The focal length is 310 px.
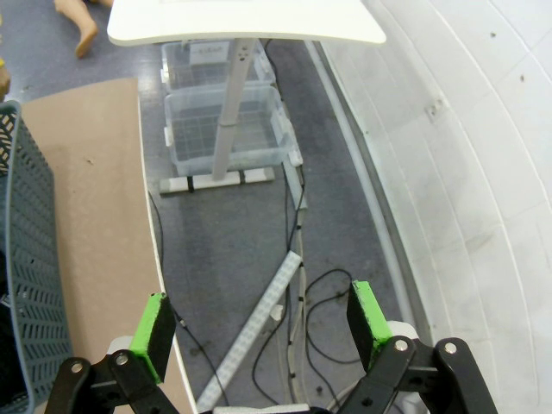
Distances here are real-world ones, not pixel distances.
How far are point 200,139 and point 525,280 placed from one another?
1.432 metres

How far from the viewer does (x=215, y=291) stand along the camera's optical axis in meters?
1.193

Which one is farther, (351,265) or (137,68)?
(137,68)

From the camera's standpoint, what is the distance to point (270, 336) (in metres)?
1.173

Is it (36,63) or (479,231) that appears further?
(36,63)

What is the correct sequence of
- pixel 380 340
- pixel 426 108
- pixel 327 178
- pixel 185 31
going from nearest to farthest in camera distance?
pixel 380 340, pixel 185 31, pixel 426 108, pixel 327 178

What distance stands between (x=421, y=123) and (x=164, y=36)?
40.69 inches

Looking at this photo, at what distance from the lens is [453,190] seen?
1042mm

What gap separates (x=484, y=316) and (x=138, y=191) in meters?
1.178

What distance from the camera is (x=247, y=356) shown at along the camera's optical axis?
3.696ft

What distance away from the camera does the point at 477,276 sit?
971mm

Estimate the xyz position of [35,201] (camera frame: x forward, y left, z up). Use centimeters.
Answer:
(26.3, 25.2, 1.5)

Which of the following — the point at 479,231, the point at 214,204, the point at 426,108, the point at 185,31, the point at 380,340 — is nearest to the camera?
the point at 380,340

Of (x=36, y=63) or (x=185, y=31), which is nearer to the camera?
(x=185, y=31)

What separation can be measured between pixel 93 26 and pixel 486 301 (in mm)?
2255

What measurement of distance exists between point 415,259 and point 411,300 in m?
0.195

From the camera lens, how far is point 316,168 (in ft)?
4.861

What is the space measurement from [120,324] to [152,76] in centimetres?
154.1

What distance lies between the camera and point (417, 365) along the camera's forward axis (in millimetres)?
84

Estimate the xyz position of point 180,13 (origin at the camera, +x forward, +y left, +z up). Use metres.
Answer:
(0.491, 0.180, 0.384)

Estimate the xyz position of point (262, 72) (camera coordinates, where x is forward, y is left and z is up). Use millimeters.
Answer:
(1471, 64, 717)

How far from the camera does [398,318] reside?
1.310m

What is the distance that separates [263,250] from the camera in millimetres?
1292
